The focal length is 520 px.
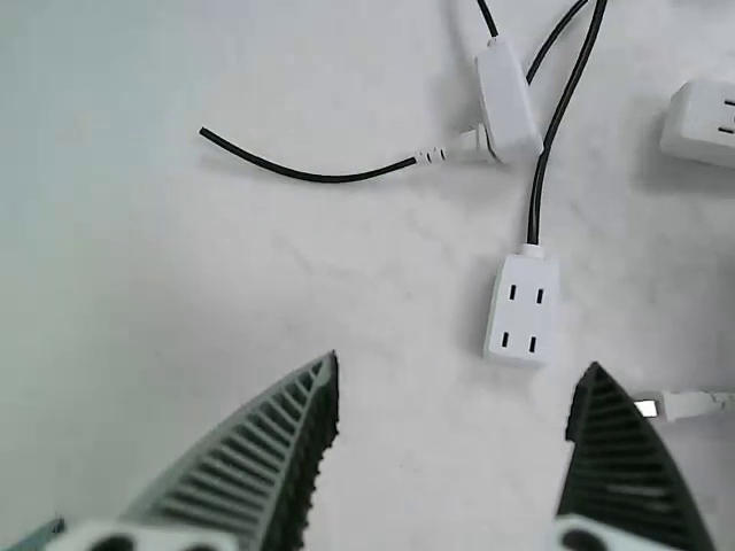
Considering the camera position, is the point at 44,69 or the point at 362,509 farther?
the point at 44,69

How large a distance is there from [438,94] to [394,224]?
7.3 cm

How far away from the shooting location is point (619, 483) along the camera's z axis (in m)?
0.086

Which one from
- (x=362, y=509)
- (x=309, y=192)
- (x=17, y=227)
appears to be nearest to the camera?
(x=362, y=509)

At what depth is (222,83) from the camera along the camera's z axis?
0.311m

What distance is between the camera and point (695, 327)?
9.00 inches

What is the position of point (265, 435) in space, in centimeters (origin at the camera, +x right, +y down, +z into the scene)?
(-1.9, 3.0, 9.9)

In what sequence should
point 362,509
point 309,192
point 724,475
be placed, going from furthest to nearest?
point 309,192, point 362,509, point 724,475

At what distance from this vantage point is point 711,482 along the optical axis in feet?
0.715

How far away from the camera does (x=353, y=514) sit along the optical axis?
254 millimetres

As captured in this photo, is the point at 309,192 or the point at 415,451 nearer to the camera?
the point at 415,451

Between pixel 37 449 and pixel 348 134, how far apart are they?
25.9cm

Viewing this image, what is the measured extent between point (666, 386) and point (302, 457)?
195 mm

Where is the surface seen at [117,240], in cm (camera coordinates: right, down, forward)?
(-15.0, -2.2, 31.5)

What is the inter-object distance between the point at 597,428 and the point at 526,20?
0.771 ft

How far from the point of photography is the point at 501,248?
0.255m

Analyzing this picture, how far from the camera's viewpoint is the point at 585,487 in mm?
87

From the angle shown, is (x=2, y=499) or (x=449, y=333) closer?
(x=449, y=333)

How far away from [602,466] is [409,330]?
0.563 ft

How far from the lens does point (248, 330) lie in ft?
0.930

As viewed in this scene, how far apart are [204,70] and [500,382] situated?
9.75 inches

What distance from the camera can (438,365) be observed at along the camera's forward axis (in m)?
0.254

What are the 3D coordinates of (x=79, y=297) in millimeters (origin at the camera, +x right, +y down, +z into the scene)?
(-174, 13, 316)
